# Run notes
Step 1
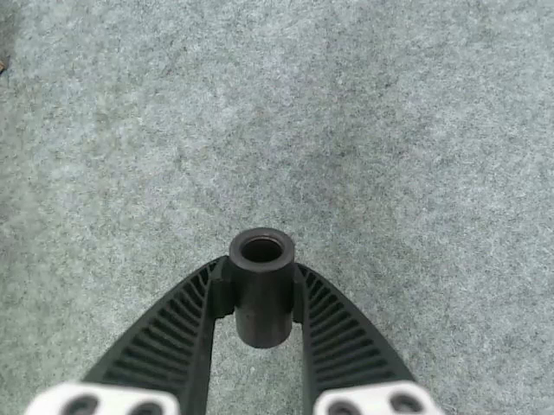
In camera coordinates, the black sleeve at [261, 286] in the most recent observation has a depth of 0.119 metres.
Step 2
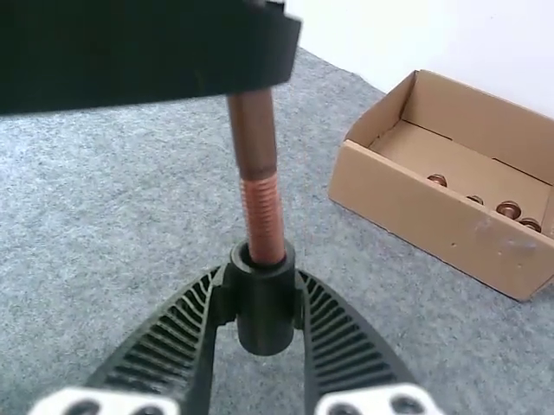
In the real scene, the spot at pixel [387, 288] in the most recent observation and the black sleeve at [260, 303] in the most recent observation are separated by 0.217 metres, point to point.
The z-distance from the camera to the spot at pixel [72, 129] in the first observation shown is 0.275 metres.
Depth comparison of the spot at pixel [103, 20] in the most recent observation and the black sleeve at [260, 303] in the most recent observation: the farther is the black sleeve at [260, 303] in the most recent observation.
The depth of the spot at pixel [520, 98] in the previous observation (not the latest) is 0.249 metres.
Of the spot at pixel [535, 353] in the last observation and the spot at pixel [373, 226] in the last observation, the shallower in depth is the spot at pixel [535, 353] in the last observation.
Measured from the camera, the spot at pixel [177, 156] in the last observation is 0.388 metres away.
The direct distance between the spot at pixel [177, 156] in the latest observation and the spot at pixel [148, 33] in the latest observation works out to 0.318 metres.
